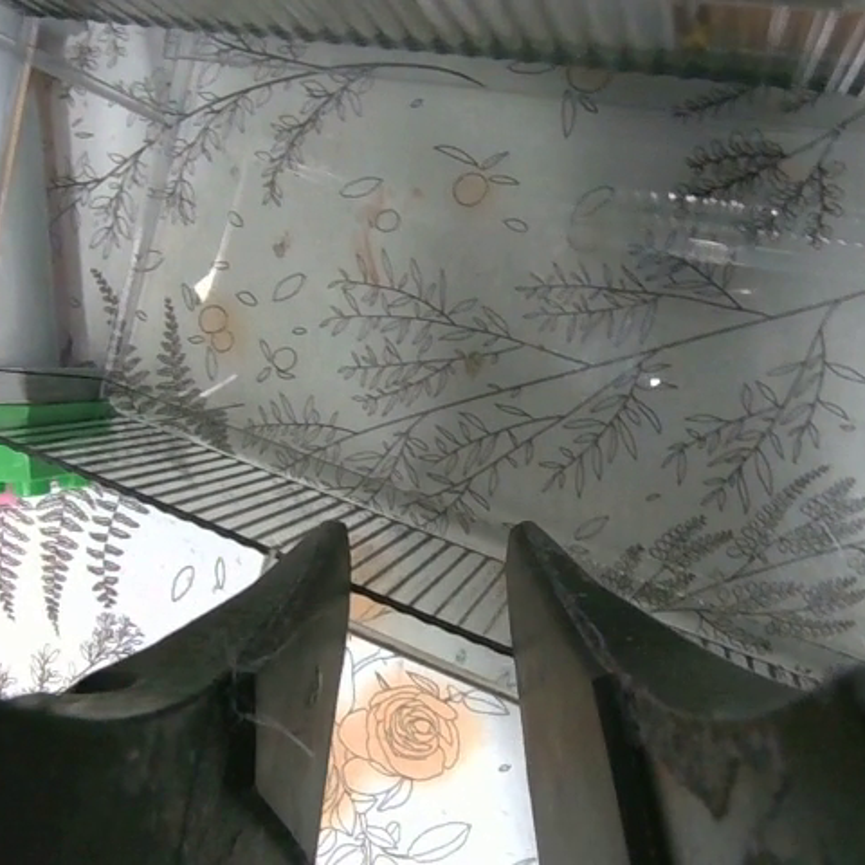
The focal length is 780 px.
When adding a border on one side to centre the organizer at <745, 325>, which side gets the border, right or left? right
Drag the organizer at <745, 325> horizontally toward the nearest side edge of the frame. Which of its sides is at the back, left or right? left
